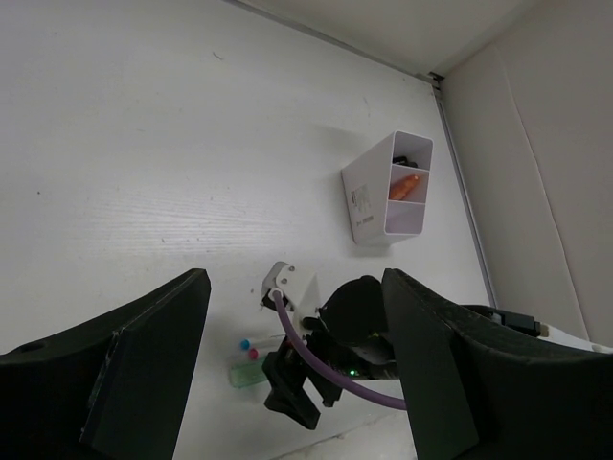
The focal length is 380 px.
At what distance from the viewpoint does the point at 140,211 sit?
1.469ft

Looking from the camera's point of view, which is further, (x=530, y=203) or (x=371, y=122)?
(x=530, y=203)

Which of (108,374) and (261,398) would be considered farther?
(261,398)

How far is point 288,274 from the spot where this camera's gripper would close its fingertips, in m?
0.230

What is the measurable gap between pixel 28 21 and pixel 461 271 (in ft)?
2.642

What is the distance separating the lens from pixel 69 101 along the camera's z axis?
43.8 centimetres

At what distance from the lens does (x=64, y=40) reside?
45.5cm

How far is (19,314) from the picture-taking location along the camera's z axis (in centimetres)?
35.6

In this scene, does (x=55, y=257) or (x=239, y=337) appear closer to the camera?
(x=55, y=257)

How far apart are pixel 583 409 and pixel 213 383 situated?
0.447 metres

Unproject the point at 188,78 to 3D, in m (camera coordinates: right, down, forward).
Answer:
(-0.175, -0.228, 0.539)

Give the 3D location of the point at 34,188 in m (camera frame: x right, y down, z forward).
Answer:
(-0.291, -0.050, 0.393)

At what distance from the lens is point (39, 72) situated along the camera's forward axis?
42.8cm

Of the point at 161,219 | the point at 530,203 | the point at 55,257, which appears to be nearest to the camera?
the point at 55,257

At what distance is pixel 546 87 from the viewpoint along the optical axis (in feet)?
2.579

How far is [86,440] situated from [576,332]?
895 millimetres

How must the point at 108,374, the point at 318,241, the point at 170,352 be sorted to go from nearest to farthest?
the point at 108,374, the point at 170,352, the point at 318,241

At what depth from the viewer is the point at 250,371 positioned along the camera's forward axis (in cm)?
46.1

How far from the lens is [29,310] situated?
0.361 m

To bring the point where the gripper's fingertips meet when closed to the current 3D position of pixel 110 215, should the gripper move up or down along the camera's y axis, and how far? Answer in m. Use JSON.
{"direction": "up", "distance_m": 0.040}

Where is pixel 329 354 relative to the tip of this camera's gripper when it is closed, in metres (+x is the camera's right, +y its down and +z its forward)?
(0.025, 0.098, 0.211)

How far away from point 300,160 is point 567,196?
0.558 meters

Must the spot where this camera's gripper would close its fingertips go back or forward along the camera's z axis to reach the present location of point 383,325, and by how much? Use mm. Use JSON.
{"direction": "forward", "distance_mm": 130}

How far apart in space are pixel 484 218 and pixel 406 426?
536 millimetres

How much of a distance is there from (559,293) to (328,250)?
523mm

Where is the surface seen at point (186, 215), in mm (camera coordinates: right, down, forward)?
(-157, -26, 480)

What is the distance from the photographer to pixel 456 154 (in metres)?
0.929
